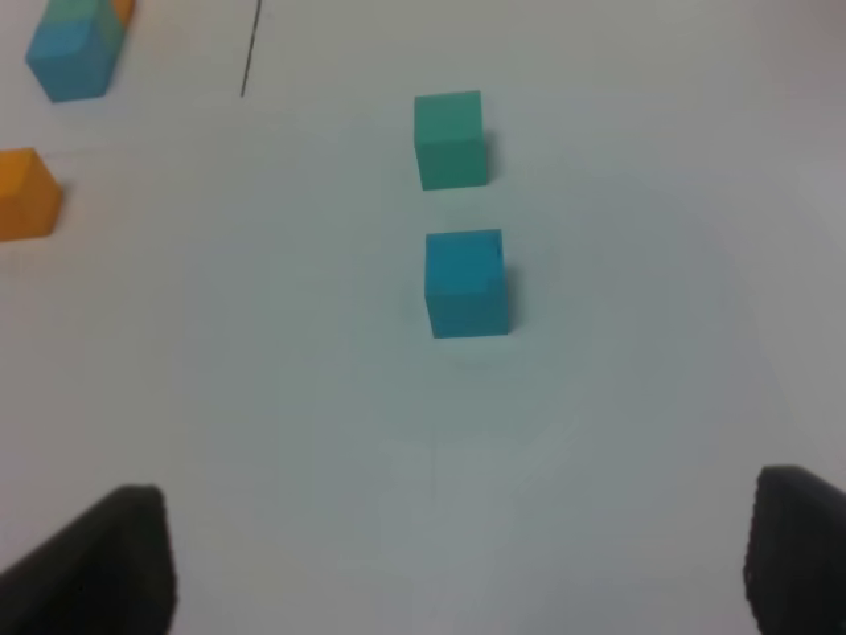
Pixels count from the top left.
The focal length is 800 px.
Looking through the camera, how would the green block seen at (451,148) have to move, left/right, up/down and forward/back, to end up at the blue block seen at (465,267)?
right: 1cm; down: 7cm; back: 6cm
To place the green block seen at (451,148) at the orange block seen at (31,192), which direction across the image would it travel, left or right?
left
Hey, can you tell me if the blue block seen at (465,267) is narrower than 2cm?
nope
